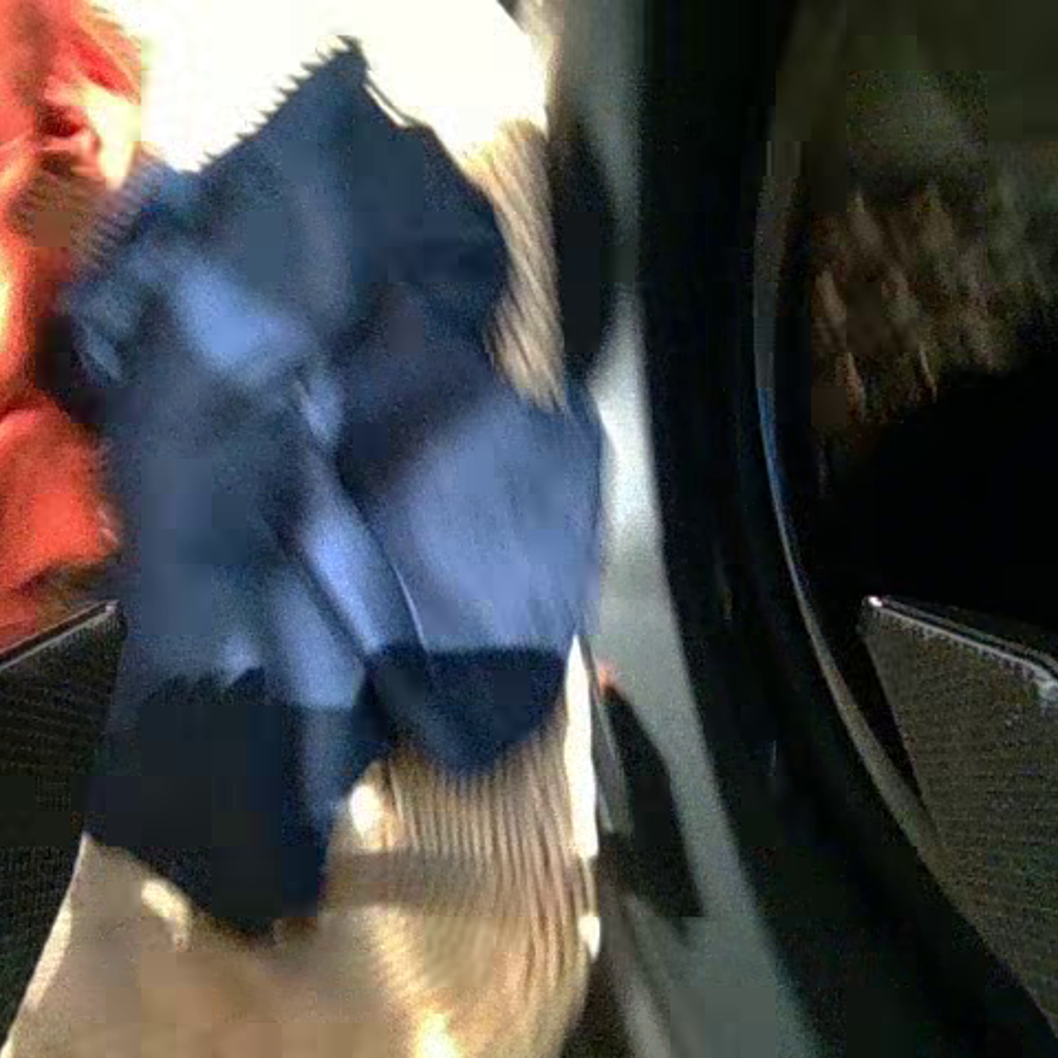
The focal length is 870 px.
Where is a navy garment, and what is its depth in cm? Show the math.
Location: (358, 571)
Opposite edges: (119, 505), (598, 464)
Size in pixels = sqrt((598 - 119)^2 + (505 - 464)^2) = 481 px
True size: about 11.3 cm
Distance from the camera = focal length * true size / size in pixels = 870 * 11.3 / 481 = 20.4 cm
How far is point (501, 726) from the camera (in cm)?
20.4
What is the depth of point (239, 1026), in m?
0.196
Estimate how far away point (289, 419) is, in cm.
20.8
